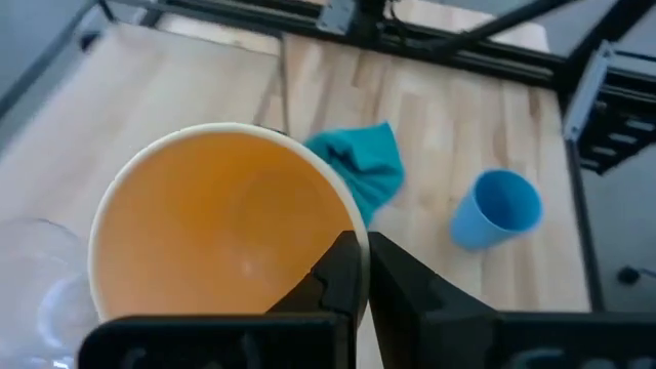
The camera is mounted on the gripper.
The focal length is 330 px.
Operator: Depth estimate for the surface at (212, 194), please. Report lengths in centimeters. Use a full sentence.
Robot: The surface at (212, 194) appears at a camera distance of 13.8 centimetres.
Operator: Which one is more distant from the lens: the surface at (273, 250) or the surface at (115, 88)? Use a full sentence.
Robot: Between the surface at (273, 250) and the surface at (115, 88), the greater distance from the camera belongs to the surface at (115, 88).
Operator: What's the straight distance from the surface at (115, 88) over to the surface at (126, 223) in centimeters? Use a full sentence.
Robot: Measured point to point, the surface at (115, 88) and the surface at (126, 223) are 30.2 centimetres apart.
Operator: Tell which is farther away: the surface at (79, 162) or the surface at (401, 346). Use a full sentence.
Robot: Between the surface at (401, 346) and the surface at (79, 162), the one that lies farther from the camera is the surface at (79, 162).
